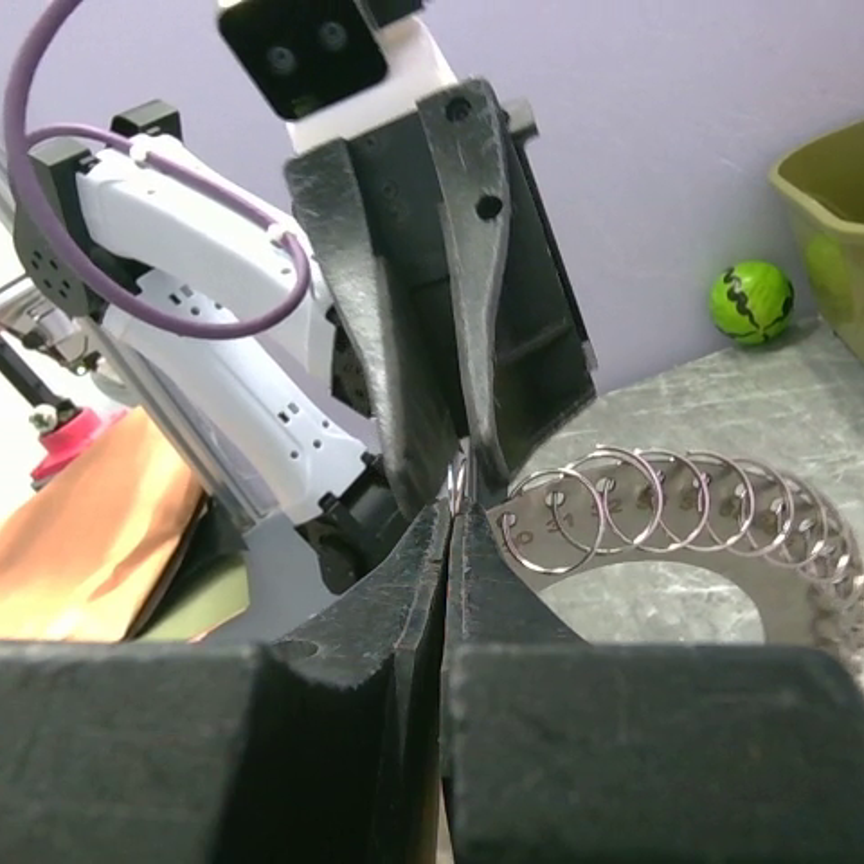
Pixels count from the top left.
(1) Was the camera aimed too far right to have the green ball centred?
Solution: No.
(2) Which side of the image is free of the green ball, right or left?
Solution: Left.
